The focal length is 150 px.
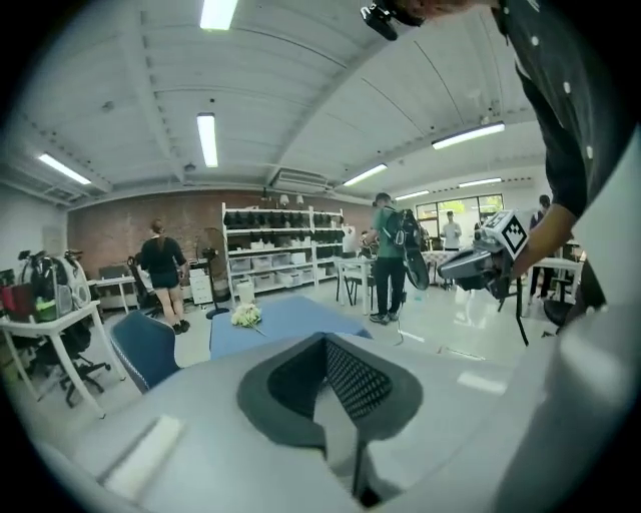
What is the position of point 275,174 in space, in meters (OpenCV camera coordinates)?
(-1.057, -1.924, 3.116)

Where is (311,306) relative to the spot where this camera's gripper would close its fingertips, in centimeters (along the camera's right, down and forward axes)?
(-7.0, 24.3, 79.6)

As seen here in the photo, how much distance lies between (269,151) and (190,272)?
2746 mm

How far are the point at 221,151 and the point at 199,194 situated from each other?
3.909 ft

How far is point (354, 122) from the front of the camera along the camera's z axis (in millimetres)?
1789

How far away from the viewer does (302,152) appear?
2567 millimetres

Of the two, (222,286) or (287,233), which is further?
(287,233)

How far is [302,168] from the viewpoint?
10.510ft

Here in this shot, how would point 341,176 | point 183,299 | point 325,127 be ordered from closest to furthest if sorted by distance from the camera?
point 325,127
point 183,299
point 341,176

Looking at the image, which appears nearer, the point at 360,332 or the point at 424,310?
the point at 360,332

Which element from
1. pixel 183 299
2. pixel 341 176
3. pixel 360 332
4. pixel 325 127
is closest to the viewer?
pixel 360 332

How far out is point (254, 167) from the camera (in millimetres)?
2833

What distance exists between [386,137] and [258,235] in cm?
309.6

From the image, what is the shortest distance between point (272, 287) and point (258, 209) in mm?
1679

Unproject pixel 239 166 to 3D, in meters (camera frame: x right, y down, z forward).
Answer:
(-1.741, -1.947, 2.669)

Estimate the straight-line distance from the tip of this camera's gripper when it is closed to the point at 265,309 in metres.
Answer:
0.881

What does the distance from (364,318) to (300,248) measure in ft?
7.404

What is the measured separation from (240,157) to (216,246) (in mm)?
1933

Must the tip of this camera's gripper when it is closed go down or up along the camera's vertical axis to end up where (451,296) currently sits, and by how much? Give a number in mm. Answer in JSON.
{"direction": "down", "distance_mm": 649}

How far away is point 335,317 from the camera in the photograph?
0.749m

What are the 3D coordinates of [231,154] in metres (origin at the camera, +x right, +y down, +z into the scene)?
(-1.678, -1.935, 2.226)

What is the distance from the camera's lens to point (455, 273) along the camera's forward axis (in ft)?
0.747

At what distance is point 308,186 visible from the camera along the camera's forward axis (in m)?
3.648

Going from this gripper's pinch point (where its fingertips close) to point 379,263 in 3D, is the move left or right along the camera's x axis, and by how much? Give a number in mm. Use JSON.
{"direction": "right", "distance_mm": 674}

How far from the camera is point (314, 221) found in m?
3.717

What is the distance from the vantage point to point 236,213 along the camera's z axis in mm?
2669

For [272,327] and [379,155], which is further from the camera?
[379,155]
